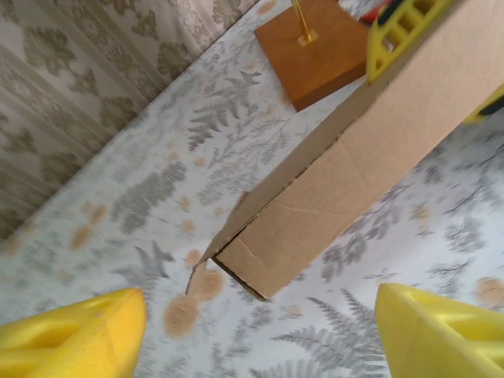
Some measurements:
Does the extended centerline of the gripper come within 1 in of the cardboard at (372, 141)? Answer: No.
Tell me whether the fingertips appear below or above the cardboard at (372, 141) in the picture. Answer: Below.
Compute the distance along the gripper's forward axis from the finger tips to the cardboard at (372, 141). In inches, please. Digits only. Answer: 2.4
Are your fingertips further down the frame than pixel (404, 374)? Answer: No.
